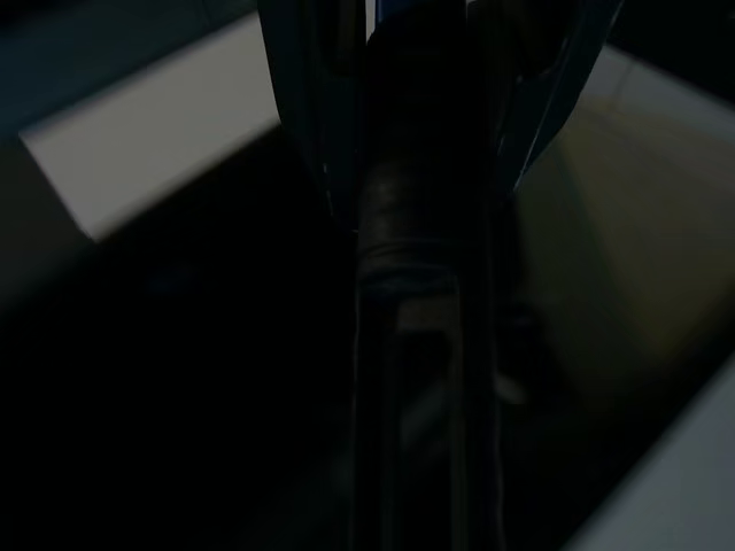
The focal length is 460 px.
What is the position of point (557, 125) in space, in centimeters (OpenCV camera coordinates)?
(3.0, -2.6, 7.4)

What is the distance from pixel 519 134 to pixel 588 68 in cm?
1.4

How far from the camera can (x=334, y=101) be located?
0.220ft

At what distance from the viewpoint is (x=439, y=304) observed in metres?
0.068

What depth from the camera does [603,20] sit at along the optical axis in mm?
62

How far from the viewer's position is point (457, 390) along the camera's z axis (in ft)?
0.209

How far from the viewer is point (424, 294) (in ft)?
0.225

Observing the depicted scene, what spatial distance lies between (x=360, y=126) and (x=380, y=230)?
0.018 m

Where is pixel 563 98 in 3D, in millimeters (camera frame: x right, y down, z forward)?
(30, -29, 70)

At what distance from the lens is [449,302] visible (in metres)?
0.068

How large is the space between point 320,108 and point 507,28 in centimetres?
3.2

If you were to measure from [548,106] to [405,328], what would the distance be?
0.134 ft

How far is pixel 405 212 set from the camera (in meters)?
0.068

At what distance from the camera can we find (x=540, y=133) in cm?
7.4

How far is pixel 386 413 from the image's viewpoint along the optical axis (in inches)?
2.58

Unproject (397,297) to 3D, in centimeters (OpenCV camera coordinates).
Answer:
(0.4, 0.2, 7.0)

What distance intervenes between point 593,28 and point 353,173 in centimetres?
4.1
